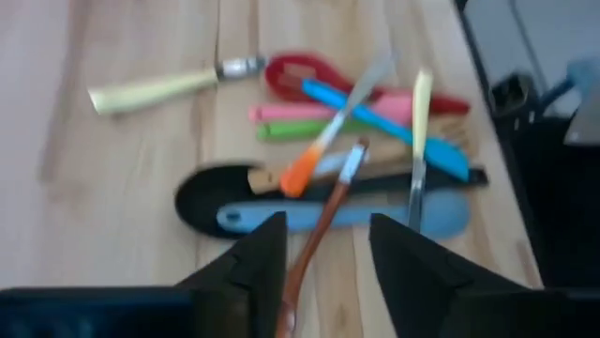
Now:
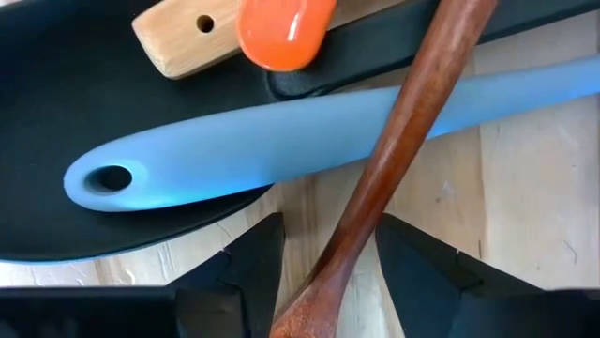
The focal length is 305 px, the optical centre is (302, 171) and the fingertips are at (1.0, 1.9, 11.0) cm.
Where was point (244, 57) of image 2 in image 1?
[276, 191]
